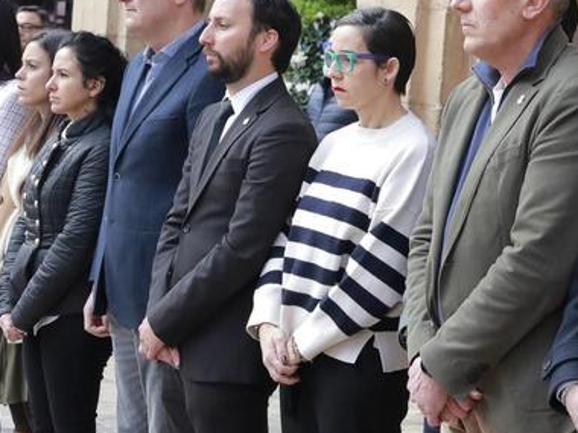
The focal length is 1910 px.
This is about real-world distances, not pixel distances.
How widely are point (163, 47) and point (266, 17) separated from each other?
1.96 feet

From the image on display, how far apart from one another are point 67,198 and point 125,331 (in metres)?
0.54

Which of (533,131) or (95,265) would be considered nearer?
(533,131)

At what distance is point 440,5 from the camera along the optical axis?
11.8 m

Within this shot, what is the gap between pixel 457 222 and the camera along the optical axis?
15.8ft

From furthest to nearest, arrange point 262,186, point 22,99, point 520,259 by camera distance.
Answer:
point 22,99 > point 262,186 > point 520,259

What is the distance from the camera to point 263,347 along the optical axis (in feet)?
17.3

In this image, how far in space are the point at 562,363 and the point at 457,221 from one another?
0.55m

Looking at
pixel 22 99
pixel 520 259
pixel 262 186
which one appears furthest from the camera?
pixel 22 99

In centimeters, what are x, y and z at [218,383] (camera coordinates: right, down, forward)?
(-20, 48, 552)

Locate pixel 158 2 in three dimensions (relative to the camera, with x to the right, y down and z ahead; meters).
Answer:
(-0.42, -0.69, 6.09)

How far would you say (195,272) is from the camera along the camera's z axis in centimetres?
545

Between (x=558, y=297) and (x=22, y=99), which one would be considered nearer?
(x=558, y=297)

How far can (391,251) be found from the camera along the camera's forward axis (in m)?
5.24

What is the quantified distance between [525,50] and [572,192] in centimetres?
45

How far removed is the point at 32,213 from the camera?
255 inches

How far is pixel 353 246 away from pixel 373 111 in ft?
1.32

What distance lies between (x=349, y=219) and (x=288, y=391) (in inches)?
20.2

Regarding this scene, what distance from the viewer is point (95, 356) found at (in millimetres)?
6421

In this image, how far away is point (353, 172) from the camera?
17.4 feet

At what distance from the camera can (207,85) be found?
6061mm

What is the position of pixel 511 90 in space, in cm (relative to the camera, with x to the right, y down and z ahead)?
(56, -32, 485)

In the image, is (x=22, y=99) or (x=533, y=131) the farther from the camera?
(x=22, y=99)
